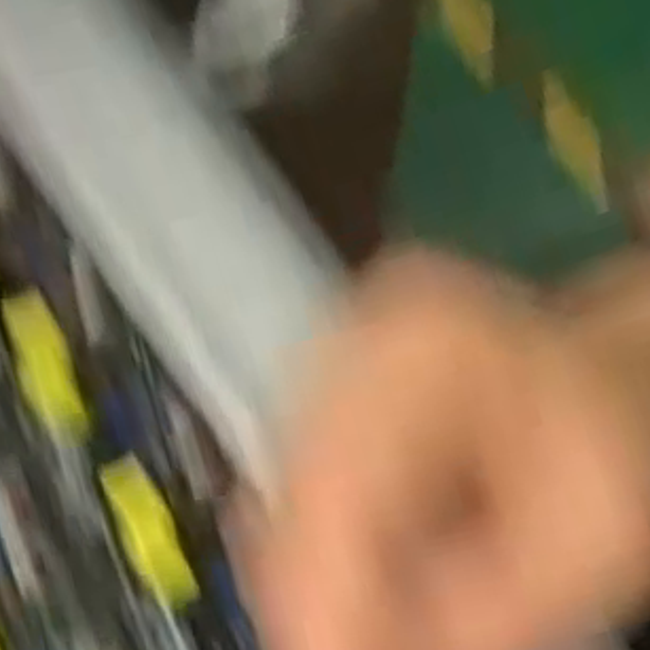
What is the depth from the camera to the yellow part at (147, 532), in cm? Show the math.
Edges: (119, 458), (178, 609)
Physical size across the view ≈ 3.7 cm
Apparent size = √((178 - 119)² + (609 - 458)²) = 162 px
Focal length ≈ 1290 px
Distance from the camera = focal length × physical size / apparent size = 1290 × 3.7 / 162 = 29.5 cm
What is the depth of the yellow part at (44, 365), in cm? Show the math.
Edges: (22, 289), (67, 442)
Physical size across the view ≈ 3.9 cm
Apparent size = √((67 - 22)² + (442 - 289)²) = 159 px
Distance from the camera = focal length × physical size / apparent size = 1290 × 3.9 / 159 = 31.6 cm
